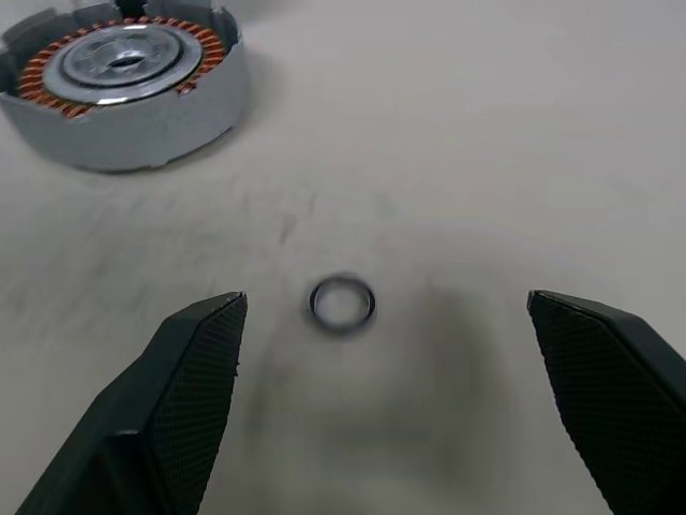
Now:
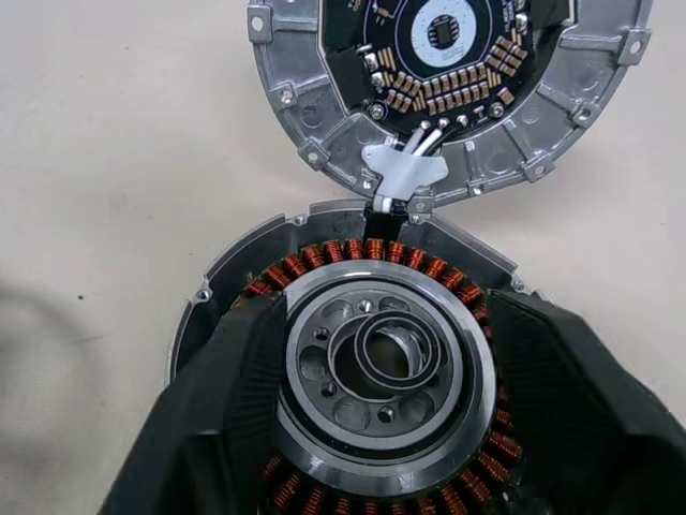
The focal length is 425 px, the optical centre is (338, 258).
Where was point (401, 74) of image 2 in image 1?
out of view
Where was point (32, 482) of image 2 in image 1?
out of view
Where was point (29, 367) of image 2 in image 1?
out of view
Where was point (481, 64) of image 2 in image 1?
out of view
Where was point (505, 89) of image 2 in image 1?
out of view
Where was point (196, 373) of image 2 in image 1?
on the gripper
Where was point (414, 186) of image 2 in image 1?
out of view
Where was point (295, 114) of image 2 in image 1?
out of view
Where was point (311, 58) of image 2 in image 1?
out of view
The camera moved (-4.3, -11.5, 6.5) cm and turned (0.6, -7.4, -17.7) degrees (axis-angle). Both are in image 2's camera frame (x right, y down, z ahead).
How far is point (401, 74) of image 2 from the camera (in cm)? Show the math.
Match in image 1: out of view, so can't triangulate
Depth: about 10.9 cm
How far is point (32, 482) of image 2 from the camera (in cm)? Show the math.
Match in image 1: out of view, so can't triangulate
Depth: about 10.2 cm
